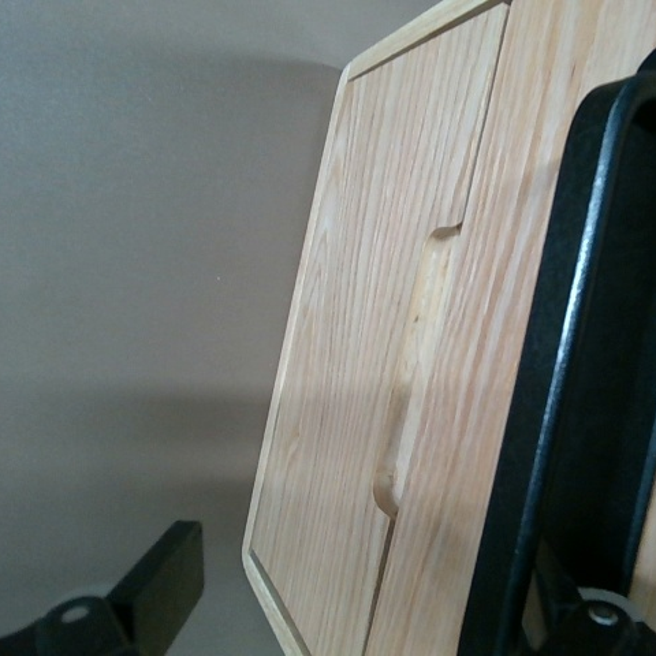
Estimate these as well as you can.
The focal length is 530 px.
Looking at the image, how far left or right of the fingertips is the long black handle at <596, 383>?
Probably 6.2 cm right.
